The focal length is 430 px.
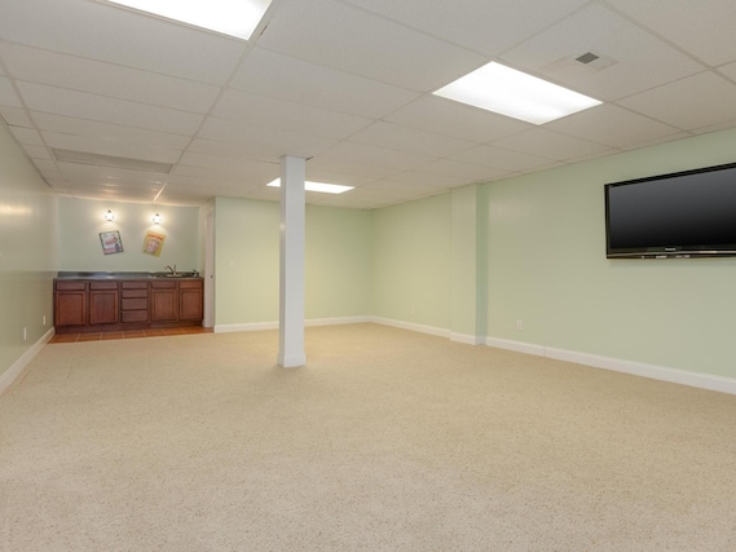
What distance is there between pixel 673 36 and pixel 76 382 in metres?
5.33

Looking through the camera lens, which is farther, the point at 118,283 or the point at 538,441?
the point at 118,283

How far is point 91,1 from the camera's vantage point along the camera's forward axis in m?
2.06

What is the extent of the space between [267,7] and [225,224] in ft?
18.5

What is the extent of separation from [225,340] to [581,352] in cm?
490

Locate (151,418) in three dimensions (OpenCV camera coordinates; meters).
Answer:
(-1.58, 1.04, 3.13)

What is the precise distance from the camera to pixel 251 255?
7.68 metres

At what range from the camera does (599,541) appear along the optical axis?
68.3 inches

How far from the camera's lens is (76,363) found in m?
4.87

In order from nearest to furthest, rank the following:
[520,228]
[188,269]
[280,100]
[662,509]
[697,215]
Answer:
[662,509] → [280,100] → [697,215] → [520,228] → [188,269]

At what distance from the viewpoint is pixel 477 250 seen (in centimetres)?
623

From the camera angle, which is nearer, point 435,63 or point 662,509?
point 662,509

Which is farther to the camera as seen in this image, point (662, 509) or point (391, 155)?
point (391, 155)

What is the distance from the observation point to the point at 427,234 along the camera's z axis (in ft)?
24.5

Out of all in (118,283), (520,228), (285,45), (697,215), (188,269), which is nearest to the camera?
(285,45)

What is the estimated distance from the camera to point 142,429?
291 cm

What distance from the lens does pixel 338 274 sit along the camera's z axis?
856 centimetres

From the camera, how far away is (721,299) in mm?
3889

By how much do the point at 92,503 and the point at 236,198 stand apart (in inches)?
240

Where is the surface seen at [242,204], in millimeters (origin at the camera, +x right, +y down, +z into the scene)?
(-2214, -1257, 7574)

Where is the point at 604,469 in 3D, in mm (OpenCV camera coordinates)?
(1301, 1066, 2356)

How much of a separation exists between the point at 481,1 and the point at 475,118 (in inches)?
61.8

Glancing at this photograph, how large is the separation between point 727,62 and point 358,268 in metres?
6.74
